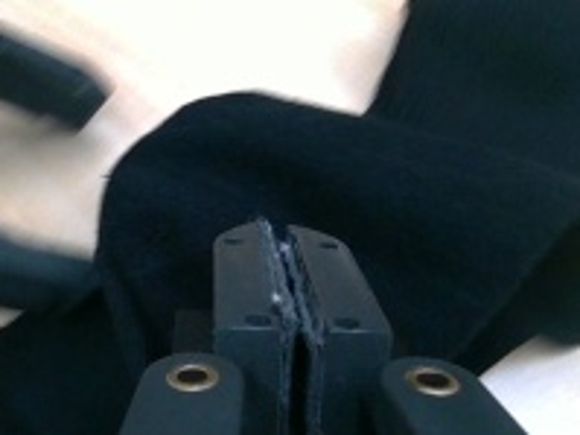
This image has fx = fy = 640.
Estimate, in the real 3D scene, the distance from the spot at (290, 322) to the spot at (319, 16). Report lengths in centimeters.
Close to 19.0 cm.
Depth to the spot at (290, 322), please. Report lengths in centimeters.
Looks like 8.5 cm.
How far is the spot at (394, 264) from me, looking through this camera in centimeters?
13.8 cm.
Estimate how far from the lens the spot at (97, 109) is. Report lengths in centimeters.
About 20.5 cm from the camera.
